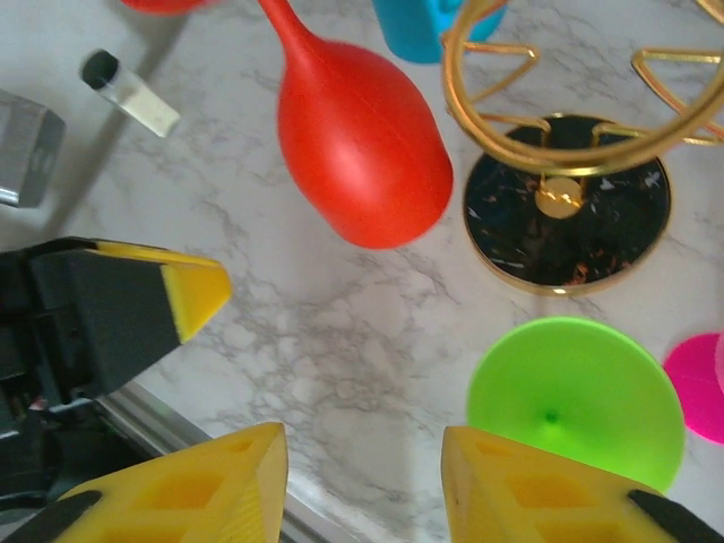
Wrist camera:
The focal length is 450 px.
How far is the green bowl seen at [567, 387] from the end effector fingertips? Tell me briefly.
Approximately 137 mm.
